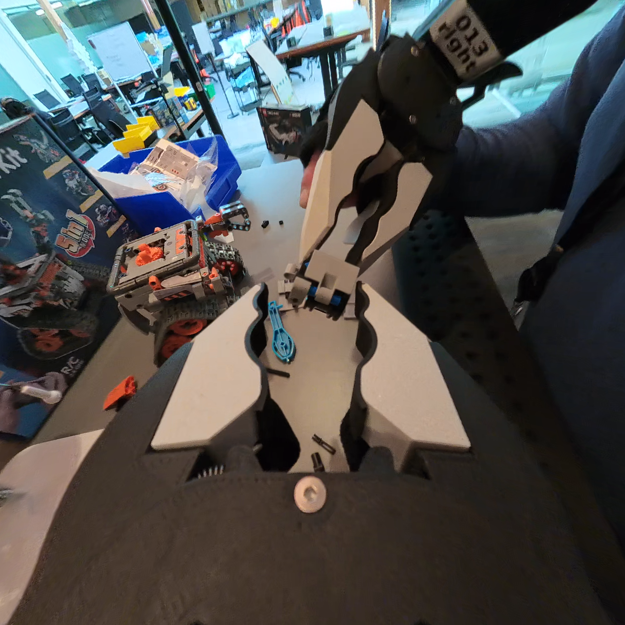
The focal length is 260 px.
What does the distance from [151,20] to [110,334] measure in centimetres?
710.7

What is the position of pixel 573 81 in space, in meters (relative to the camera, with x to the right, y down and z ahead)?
(0.246, -0.217, 0.247)

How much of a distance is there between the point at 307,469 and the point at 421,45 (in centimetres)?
32.1

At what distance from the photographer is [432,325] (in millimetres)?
263

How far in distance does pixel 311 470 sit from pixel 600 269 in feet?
0.868

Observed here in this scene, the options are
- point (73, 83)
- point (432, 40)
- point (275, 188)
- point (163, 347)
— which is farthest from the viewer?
point (73, 83)

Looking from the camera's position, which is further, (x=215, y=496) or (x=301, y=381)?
(x=301, y=381)

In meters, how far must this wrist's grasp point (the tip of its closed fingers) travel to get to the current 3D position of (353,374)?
0.151

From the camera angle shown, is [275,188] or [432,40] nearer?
[432,40]

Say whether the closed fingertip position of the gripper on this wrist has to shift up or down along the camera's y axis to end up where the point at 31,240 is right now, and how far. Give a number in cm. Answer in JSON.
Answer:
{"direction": "up", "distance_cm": 7.0}

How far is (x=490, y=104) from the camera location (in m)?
2.714

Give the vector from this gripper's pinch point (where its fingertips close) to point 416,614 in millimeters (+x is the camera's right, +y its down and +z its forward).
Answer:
(15, 58, -115)

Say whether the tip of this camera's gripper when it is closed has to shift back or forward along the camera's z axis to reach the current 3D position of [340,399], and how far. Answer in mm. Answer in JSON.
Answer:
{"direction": "forward", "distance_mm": 108}

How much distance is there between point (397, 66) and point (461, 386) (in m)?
0.190

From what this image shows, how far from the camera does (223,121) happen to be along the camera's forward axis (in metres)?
4.121

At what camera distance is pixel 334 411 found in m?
0.254

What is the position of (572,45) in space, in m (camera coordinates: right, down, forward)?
(2.610, -2.682, 2.630)

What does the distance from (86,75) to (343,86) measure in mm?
7061

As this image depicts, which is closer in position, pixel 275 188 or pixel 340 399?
pixel 340 399

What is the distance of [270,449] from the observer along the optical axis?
225 mm

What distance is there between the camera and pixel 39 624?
38 millimetres

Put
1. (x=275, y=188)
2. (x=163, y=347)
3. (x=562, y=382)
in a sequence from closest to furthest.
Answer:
1. (x=562, y=382)
2. (x=163, y=347)
3. (x=275, y=188)

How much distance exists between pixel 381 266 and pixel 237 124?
4732mm

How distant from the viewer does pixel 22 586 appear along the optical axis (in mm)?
213

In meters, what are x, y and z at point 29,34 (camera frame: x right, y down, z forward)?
(-4.774, -4.697, 4.428)

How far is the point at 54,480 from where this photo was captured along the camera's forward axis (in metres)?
0.269

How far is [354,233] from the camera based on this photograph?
20.2cm
